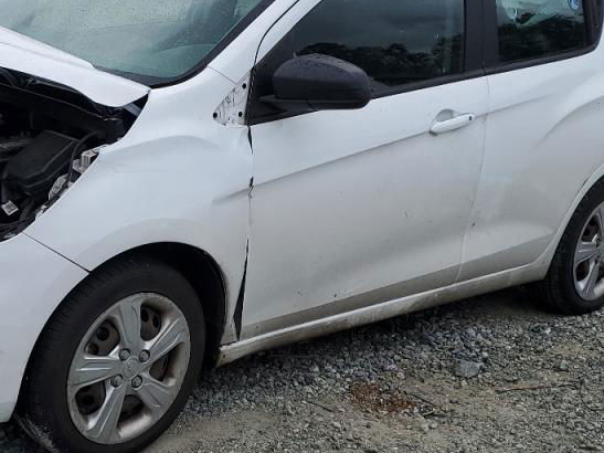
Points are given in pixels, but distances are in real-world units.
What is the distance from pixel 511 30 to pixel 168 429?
89.2 inches

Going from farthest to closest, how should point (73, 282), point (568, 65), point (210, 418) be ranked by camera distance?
1. point (568, 65)
2. point (210, 418)
3. point (73, 282)

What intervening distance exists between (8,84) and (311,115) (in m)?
1.11

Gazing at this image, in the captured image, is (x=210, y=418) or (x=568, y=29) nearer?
(x=210, y=418)

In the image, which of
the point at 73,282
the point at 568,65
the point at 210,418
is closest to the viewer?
the point at 73,282

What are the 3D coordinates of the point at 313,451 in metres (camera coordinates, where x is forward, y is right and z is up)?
(4.04, 0.04, -0.79)

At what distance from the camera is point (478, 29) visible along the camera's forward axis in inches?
189

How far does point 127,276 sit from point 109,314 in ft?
0.43

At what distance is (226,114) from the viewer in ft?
12.5

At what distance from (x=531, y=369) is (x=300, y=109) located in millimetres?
1821

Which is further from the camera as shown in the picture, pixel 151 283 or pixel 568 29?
pixel 568 29

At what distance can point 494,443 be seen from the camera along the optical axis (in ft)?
14.2

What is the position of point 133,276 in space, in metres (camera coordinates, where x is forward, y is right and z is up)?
(3.53, -0.53, -0.16)

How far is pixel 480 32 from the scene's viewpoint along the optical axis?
4.80m

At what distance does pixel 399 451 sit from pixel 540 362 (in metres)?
1.24

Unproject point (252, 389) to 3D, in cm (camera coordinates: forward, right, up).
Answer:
(444, -19, -63)

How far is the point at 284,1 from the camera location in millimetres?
4031

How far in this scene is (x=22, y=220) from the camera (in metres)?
3.39

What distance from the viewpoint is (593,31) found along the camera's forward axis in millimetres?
5467

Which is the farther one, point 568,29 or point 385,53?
point 568,29

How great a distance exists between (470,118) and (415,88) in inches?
11.9

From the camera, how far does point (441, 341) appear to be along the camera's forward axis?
521 centimetres

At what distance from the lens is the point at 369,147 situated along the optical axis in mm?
4232
